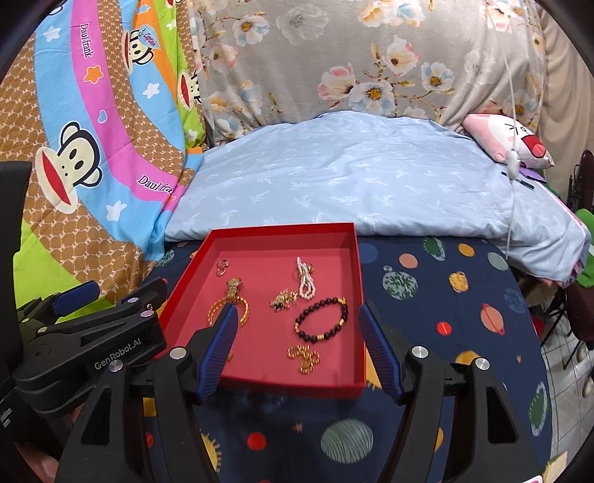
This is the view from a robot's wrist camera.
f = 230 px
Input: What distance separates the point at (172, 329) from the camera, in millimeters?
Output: ~264 mm
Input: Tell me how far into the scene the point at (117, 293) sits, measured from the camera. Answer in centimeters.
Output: ~33.6 cm
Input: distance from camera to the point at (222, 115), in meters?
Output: ~0.982 m
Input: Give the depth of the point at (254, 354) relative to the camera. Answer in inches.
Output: ~9.9 in
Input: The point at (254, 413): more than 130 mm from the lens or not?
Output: yep
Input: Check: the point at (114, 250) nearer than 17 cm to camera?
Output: nope
